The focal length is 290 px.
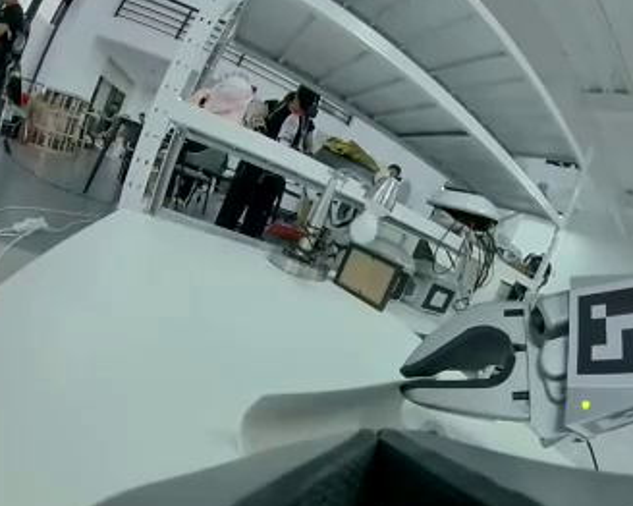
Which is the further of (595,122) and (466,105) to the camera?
(595,122)

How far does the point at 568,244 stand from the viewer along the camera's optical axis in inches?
152.19

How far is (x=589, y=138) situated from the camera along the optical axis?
2.099m

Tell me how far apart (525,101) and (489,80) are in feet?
0.707

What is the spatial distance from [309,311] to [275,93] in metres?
5.050

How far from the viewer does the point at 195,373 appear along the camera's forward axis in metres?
0.235

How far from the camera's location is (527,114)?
4.084ft

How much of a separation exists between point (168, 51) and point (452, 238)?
639.8 cm

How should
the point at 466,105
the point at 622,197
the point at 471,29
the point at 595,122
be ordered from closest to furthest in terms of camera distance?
the point at 471,29 < the point at 466,105 < the point at 595,122 < the point at 622,197

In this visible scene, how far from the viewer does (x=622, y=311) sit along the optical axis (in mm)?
105

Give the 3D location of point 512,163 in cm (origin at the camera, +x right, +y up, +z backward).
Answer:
(81.3, 40.5, -104.6)

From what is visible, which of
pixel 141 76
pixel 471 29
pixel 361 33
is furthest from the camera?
pixel 141 76

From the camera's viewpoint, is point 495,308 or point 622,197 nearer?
point 495,308

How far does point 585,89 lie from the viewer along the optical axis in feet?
5.729

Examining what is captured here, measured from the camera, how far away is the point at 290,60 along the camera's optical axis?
1.139 m

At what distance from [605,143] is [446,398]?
3828 millimetres

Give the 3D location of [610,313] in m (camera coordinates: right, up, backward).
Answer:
(0.163, -0.031, -0.110)

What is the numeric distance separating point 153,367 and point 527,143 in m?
2.120

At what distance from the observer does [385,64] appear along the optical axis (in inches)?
33.75

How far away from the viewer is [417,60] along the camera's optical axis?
136.2cm

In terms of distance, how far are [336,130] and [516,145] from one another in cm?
410.5

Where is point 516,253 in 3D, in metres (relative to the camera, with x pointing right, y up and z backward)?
(1.159, 0.015, -1.454)

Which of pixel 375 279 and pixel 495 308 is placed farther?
pixel 375 279
